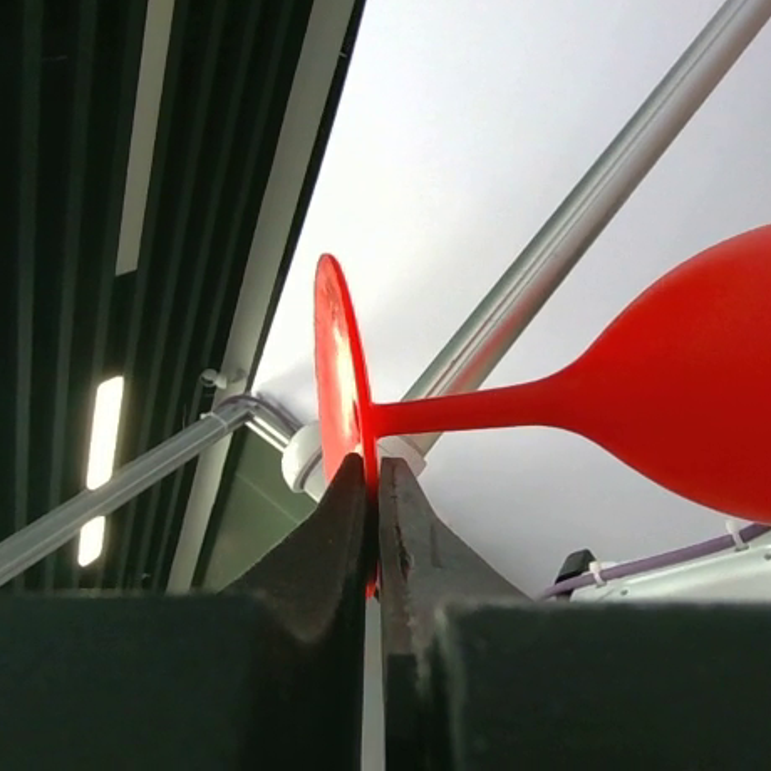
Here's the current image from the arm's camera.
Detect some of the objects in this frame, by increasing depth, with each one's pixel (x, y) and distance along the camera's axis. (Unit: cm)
- ceiling light: [109, 393]; 267.2 cm
- ceiling light: [93, 548]; 342.4 cm

